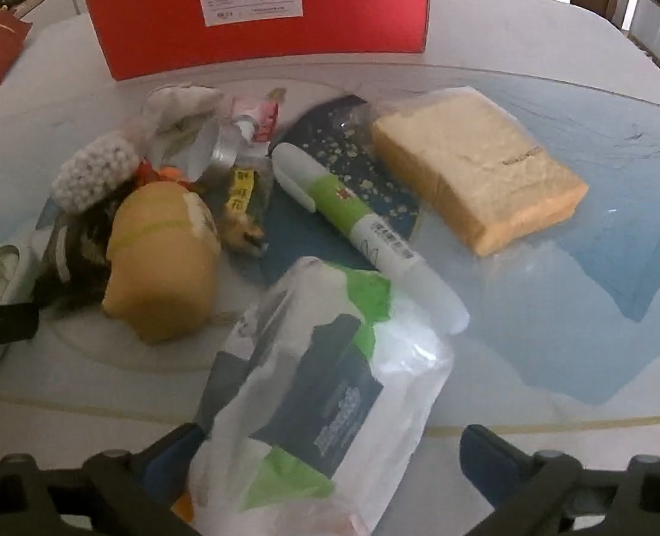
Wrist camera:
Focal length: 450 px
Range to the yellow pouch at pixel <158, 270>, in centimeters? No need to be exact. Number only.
16
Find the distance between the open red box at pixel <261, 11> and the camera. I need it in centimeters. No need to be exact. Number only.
31
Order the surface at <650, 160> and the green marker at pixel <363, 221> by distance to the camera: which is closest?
green marker at pixel <363, 221>
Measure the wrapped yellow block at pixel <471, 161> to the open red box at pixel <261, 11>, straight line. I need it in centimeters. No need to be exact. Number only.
22
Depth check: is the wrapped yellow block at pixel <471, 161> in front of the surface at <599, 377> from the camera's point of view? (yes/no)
No.
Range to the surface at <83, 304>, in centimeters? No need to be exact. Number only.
20
